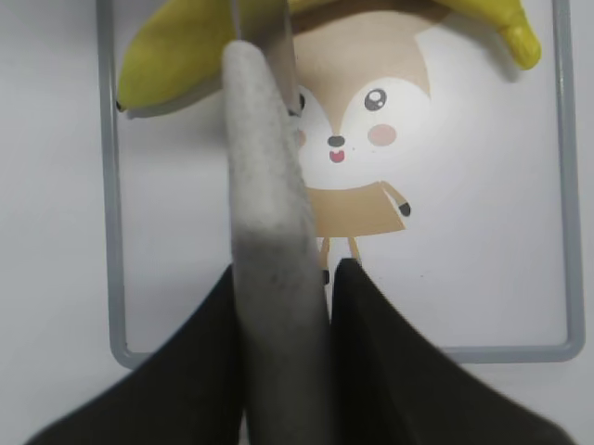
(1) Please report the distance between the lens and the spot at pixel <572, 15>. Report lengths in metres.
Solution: Around 0.211 metres.
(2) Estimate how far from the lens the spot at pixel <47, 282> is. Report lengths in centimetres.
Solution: The camera is 23.7 centimetres from the spot at pixel <47, 282>.
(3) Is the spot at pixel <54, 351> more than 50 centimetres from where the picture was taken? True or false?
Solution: false
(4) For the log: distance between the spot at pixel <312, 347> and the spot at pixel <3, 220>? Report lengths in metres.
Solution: The distance is about 0.219 metres.
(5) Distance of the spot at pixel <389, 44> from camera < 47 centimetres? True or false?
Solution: true
